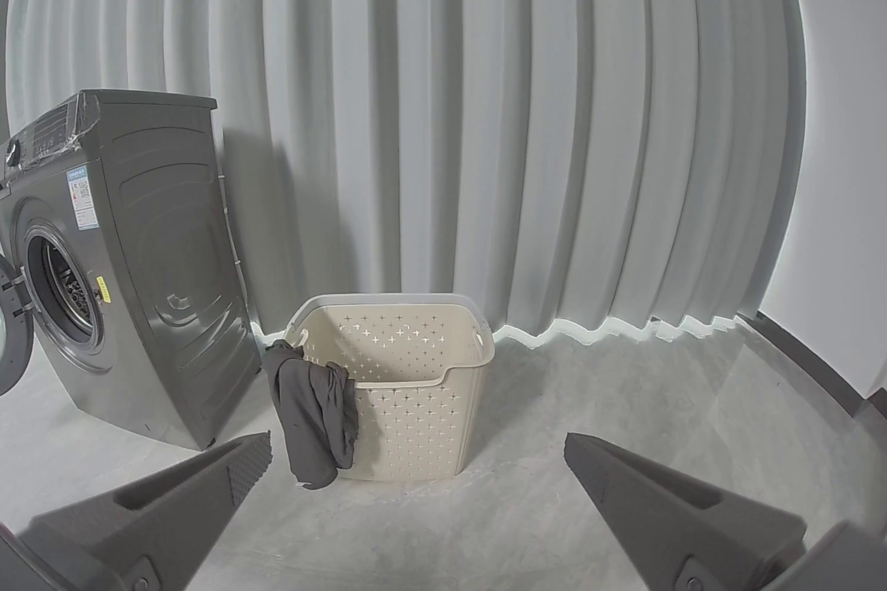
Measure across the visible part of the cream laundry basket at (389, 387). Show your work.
Real size ≈ 41.5 cm
Edge pixels: (389, 294), (389, 480)
Size in pixels = 480 - 294 = 186 px
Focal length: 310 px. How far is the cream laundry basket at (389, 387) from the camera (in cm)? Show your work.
Depth = focal length * real size / size in pixels = 310 * 41.5 / 186 = 69.2 cm
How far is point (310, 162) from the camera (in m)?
0.894
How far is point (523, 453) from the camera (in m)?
0.675
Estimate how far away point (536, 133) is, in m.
0.859
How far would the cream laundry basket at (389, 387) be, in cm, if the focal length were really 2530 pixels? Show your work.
Depth = focal length * real size / size in pixels = 2530 * 41.5 / 186 = 564.5 cm
